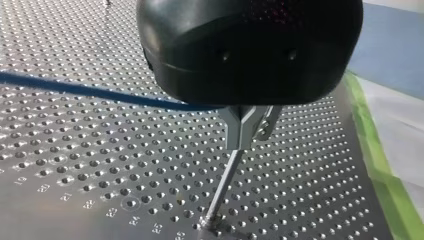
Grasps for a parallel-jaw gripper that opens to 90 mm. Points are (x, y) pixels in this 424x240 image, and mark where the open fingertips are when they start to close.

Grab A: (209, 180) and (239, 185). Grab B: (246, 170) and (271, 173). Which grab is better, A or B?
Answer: A

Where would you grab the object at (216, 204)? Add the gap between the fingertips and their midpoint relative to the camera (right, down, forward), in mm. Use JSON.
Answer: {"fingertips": [[222, 170], [235, 196]], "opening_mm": 28, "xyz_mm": [11, 43, 245]}

